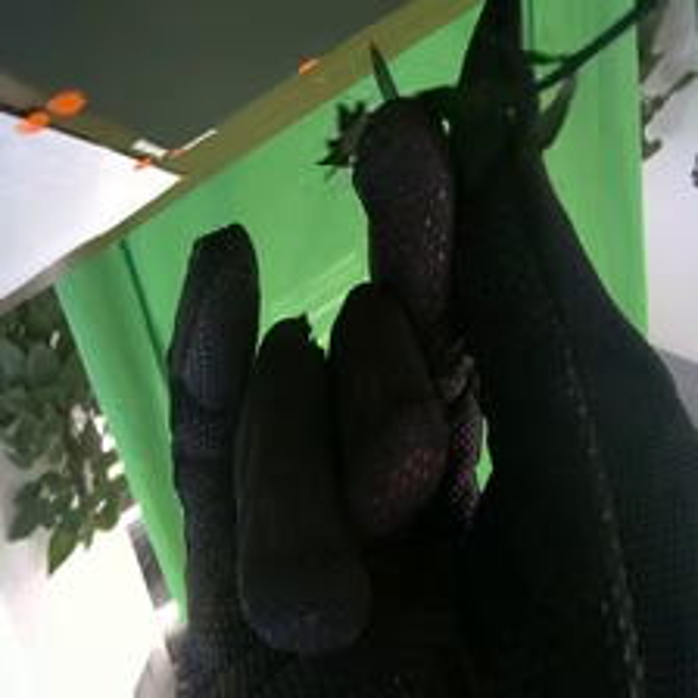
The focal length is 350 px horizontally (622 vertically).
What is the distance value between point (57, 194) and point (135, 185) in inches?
2.65

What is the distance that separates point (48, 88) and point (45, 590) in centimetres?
326.9

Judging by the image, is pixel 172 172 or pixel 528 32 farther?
pixel 528 32

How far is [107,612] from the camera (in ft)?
9.549

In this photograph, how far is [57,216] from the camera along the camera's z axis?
26.1 cm

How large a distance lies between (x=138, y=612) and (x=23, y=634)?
3.197ft

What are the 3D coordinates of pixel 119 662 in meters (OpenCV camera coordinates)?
(-1.972, 1.505, 2.957)

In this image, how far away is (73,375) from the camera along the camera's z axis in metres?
2.449

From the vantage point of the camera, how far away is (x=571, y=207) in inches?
47.26

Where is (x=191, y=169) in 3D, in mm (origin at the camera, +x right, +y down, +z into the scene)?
(-158, -98, 344)

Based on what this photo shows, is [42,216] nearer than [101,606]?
Yes

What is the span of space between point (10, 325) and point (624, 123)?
10.979 feet

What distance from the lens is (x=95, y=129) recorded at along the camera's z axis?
0.192 m

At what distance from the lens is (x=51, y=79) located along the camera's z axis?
5.74 inches

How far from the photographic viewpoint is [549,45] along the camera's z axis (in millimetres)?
1113

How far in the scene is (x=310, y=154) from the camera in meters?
1.188

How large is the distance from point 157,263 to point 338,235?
0.620 metres

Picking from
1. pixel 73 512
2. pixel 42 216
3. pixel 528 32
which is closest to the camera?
pixel 42 216

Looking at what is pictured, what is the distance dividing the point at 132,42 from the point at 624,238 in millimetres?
1518

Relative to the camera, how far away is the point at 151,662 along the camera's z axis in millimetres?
3281

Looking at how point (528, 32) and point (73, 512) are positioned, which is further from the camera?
point (73, 512)

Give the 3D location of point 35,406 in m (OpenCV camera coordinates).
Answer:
(-2.127, 0.226, 2.344)

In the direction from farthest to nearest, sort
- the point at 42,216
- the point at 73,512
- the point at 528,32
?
the point at 73,512
the point at 528,32
the point at 42,216
